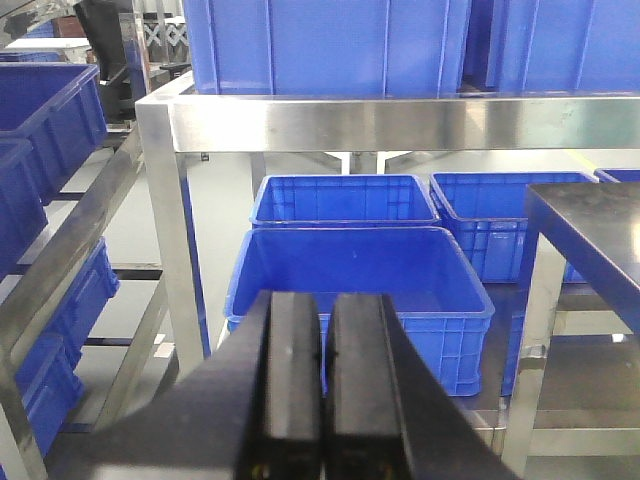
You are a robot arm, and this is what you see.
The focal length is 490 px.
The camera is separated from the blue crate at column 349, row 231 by 101.9cm.
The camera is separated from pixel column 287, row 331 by 10.0cm.
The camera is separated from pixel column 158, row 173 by 58.0cm.
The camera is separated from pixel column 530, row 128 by 55.9cm.
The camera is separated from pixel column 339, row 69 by 58.1cm.
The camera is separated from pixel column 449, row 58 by 57.3cm.
